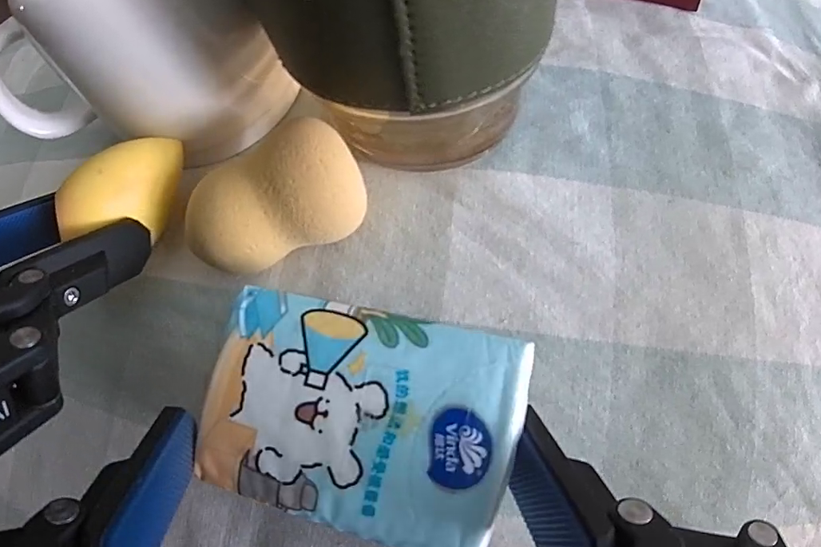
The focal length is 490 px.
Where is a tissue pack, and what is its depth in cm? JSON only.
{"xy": [361, 418], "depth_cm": 10.5}
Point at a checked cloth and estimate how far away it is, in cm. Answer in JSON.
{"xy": [703, 227], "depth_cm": 13.0}
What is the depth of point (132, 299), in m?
0.17
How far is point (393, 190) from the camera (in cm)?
15.9
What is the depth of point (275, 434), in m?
0.11
